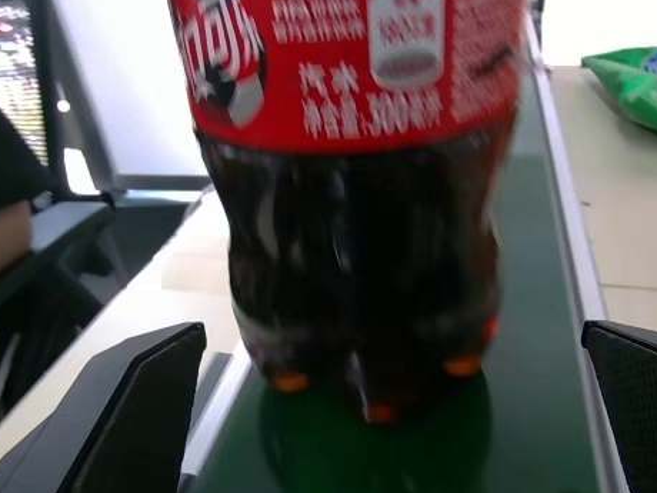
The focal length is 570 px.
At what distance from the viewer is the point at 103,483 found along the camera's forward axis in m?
0.06

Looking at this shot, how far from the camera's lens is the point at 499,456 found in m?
0.12

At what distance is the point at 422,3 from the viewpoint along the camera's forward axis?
77 mm

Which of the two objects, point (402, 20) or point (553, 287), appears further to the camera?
point (553, 287)

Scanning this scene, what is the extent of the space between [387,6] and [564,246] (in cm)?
12.7

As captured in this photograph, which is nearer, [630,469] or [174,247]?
[630,469]

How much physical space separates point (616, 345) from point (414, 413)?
0.165 ft

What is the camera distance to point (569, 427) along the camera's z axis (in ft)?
0.39

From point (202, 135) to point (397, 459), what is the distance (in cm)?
7.6

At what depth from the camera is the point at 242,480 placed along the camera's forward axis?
0.12 m

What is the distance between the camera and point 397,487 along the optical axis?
0.11 meters

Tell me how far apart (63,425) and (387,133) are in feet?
0.19

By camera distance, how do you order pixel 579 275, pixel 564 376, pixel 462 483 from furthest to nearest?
pixel 579 275
pixel 564 376
pixel 462 483

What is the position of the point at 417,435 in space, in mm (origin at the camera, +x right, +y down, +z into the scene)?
(20, 42, 122)

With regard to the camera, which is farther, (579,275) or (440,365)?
(579,275)

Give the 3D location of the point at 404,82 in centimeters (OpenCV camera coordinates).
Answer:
(1.1, -2.3, 8.2)

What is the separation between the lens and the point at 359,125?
0.09 m

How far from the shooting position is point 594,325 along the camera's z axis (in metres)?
0.10

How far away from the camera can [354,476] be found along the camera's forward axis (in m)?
0.12

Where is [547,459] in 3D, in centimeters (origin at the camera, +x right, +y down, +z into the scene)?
(4.6, 4.4, 11.4)

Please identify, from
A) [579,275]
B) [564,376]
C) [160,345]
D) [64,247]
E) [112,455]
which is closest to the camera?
[112,455]

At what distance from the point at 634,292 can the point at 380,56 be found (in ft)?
0.81

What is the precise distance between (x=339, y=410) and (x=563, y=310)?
0.227 feet
